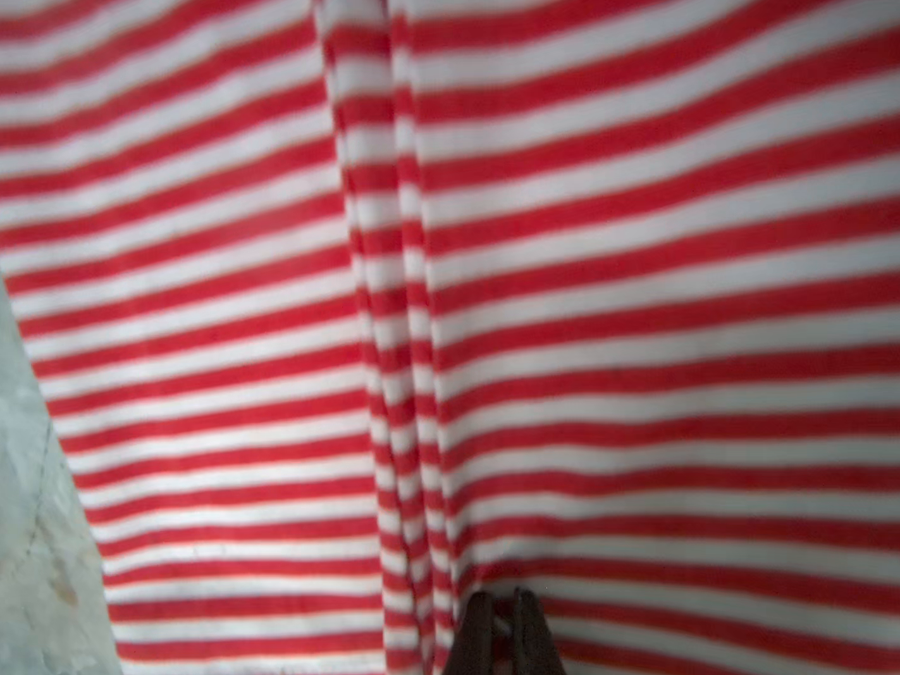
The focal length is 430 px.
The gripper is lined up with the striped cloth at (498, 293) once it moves 0.0 inches to the right and 2.5 inches up.
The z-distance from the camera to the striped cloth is 3.4 inches.
